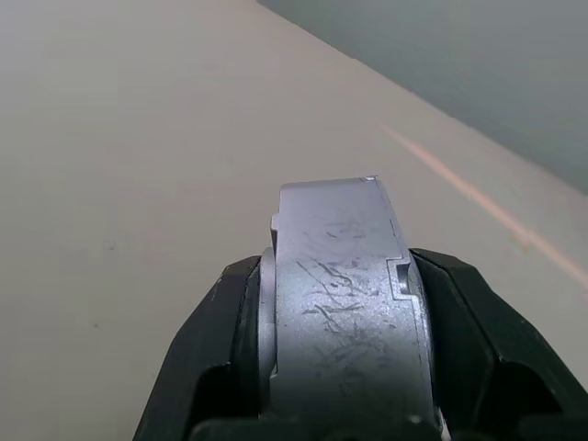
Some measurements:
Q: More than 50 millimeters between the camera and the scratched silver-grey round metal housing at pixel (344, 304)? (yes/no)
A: yes
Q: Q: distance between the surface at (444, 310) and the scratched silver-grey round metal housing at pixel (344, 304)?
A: 20 millimeters
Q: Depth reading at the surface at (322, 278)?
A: 76 millimeters
